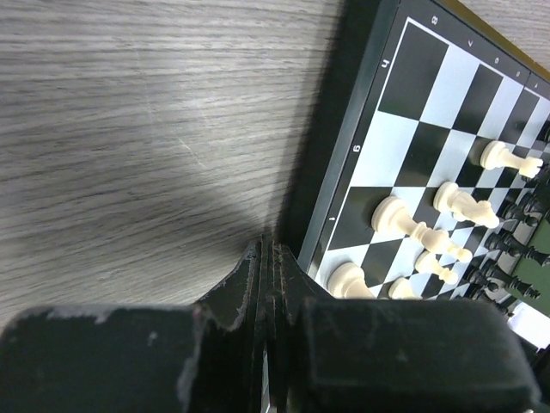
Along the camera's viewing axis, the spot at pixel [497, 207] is 27 cm out.
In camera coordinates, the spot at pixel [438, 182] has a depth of 19 cm.
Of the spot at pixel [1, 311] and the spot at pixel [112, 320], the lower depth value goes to the spot at pixel [112, 320].
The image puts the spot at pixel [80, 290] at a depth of 11 cm.
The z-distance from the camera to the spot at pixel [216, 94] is 11 cm.
